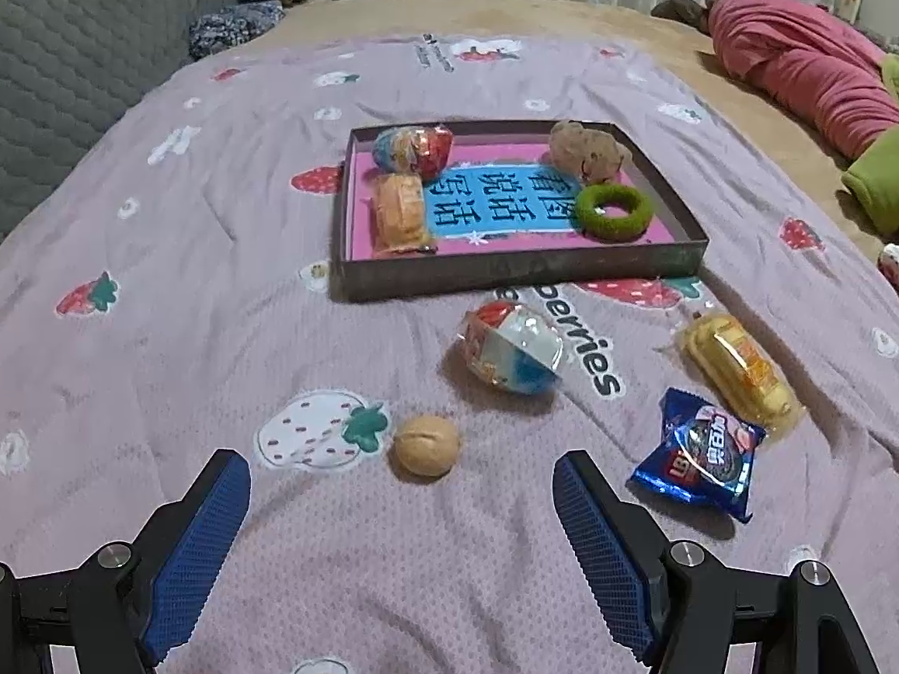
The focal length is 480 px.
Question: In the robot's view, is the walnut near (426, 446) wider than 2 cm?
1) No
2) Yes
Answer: 2)

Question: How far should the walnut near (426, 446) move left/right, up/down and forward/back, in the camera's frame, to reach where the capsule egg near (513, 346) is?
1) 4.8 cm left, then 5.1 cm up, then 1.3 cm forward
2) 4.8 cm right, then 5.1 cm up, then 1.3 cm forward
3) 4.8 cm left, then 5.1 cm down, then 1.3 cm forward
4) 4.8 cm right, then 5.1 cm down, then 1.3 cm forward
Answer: 2)

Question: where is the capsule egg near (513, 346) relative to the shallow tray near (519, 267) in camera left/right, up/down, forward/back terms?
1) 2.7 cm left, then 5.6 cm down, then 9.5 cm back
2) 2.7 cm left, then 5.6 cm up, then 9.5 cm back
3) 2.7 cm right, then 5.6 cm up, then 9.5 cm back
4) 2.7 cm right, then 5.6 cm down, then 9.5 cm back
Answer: 1)

